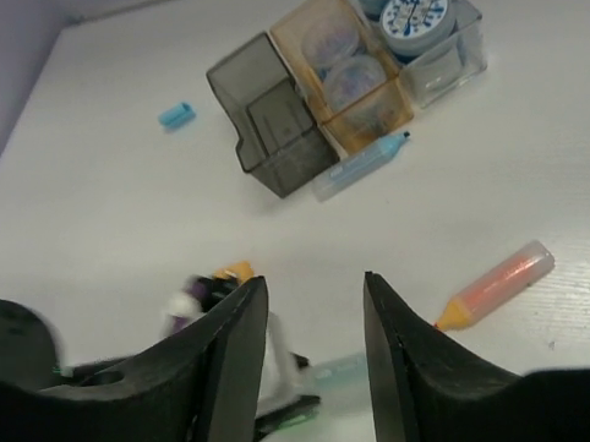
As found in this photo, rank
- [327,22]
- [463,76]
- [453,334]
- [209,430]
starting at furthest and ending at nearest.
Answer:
[327,22], [463,76], [453,334], [209,430]

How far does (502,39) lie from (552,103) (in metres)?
0.091

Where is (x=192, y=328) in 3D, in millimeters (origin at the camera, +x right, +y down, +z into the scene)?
(-21, 22, 103)

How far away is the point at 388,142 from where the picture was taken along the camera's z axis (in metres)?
0.446

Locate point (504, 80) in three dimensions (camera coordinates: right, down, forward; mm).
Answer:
(190, -128, 424)

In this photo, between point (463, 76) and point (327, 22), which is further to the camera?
point (327, 22)

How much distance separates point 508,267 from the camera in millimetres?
346

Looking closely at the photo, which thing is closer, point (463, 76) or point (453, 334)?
point (453, 334)

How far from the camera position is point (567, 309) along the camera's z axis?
1.067 feet

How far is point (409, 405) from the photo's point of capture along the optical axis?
0.213 ft

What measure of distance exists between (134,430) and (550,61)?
461 mm

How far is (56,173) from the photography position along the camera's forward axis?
708mm

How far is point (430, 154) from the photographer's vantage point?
0.429m

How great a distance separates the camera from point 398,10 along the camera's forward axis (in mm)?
420

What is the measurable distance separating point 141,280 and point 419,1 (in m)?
0.396

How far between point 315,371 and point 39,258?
430 mm

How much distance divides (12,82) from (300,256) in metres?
0.677

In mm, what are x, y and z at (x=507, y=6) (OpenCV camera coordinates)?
(208, -210, 457)

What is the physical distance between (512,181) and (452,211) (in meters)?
0.053

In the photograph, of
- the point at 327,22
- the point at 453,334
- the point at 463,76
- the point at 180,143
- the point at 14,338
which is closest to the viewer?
the point at 14,338

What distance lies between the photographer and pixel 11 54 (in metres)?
0.844

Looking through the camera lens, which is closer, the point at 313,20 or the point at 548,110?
the point at 548,110

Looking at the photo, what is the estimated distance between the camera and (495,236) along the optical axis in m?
0.371
